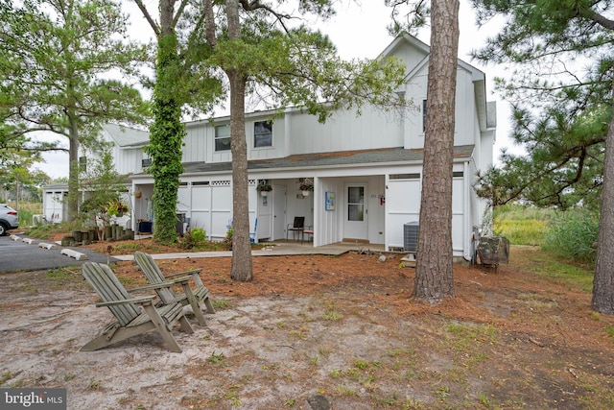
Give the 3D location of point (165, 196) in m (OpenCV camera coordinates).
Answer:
(-4.66, -0.28, 11.04)

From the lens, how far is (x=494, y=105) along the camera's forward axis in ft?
49.1

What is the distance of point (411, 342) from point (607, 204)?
3.80m

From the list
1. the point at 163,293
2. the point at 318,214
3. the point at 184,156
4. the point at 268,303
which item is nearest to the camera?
the point at 163,293

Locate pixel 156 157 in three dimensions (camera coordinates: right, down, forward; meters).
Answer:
(-4.94, -1.55, 11.02)

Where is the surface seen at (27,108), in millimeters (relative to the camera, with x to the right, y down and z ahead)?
(-12386, -4249, 14852)

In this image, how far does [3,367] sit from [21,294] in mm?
3076

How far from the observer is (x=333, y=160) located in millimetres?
10781

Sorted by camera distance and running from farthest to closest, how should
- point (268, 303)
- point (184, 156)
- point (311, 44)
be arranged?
point (184, 156) → point (311, 44) → point (268, 303)

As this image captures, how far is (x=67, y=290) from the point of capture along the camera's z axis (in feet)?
18.6

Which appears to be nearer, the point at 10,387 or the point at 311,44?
the point at 10,387

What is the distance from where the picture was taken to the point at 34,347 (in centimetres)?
337

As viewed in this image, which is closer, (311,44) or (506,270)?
(311,44)

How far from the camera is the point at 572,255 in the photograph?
10586mm

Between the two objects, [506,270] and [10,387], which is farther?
[506,270]

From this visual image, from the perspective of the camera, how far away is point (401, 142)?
453 inches

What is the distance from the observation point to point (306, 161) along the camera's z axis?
38.0 ft

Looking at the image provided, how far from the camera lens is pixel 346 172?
33.6 feet

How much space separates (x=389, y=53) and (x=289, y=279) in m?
9.36

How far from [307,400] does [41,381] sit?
2.18m

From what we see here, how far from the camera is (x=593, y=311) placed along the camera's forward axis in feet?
16.3

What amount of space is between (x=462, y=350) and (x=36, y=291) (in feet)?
21.1

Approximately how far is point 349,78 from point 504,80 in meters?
3.66
